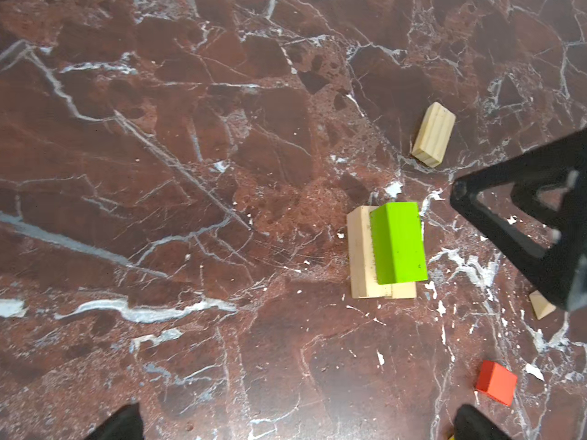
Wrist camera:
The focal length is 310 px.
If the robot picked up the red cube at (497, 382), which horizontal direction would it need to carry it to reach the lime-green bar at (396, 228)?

Left.

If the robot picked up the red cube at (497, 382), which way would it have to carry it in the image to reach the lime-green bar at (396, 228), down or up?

Up.

